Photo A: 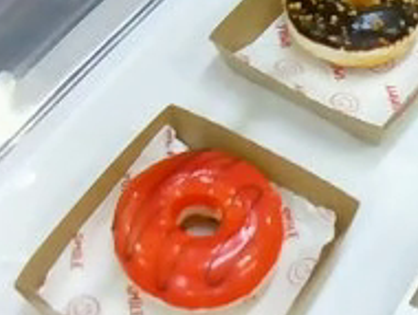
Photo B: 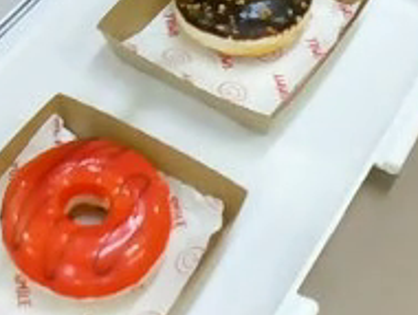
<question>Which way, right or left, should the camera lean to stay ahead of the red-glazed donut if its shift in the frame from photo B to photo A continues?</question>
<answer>right</answer>
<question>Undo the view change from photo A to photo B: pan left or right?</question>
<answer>left</answer>
